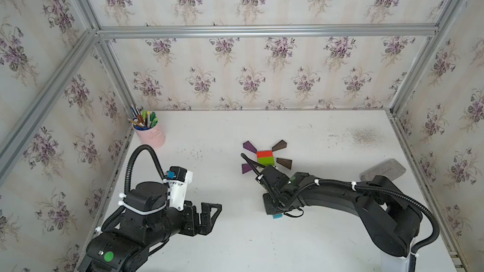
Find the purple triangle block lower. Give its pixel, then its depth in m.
(248, 145), 1.077 m
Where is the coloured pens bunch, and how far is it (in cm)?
(142, 120), 104.3 cm
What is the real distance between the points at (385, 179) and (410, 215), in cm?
7.7
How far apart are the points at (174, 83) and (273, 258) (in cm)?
79.5
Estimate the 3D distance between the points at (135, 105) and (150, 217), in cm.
84.9
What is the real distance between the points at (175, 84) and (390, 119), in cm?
95.8
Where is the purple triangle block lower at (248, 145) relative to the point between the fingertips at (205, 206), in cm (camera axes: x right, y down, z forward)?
9.1, -14.2, 39.2
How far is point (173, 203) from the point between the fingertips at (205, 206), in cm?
11.2
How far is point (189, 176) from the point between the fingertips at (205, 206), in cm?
11.2
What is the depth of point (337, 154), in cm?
109.0
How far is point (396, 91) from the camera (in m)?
1.210
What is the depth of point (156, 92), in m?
1.185
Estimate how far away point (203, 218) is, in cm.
58.7
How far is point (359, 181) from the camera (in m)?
1.000
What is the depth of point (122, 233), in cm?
48.6
